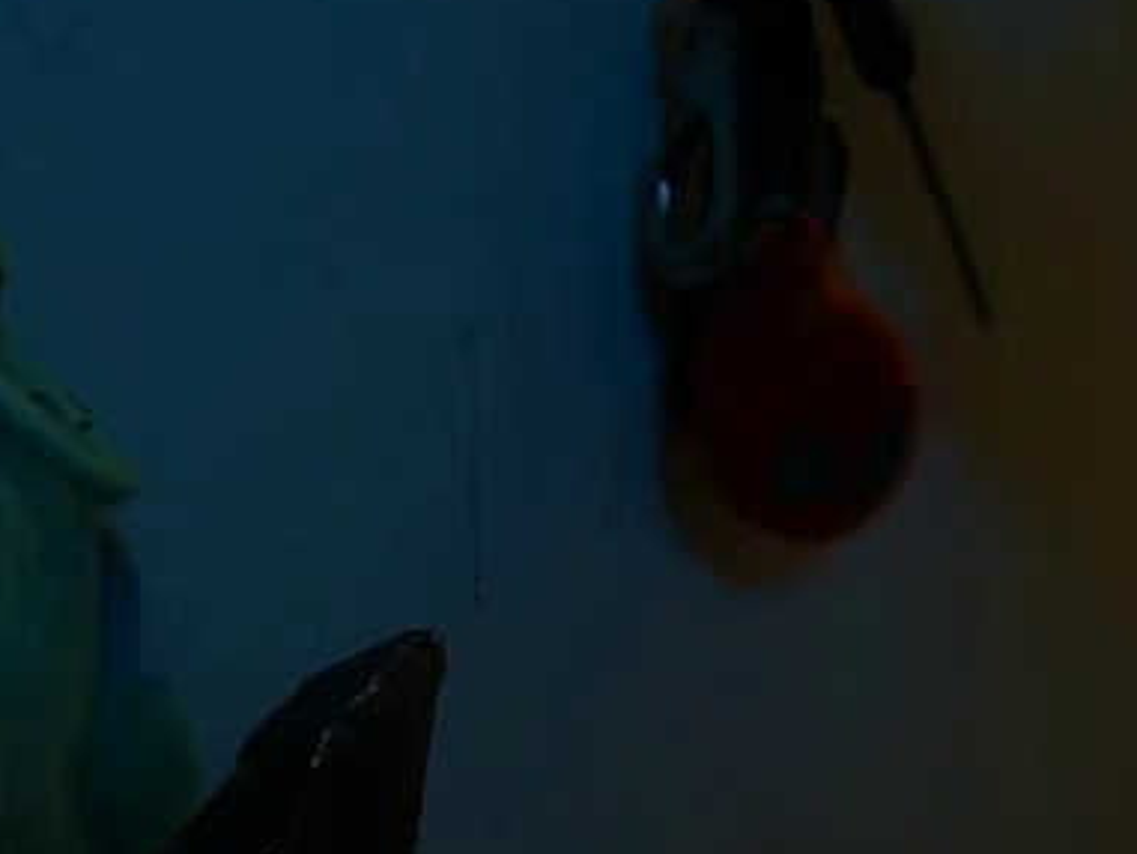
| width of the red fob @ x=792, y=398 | 38 millimeters |
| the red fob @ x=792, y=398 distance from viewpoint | 190 millimeters |
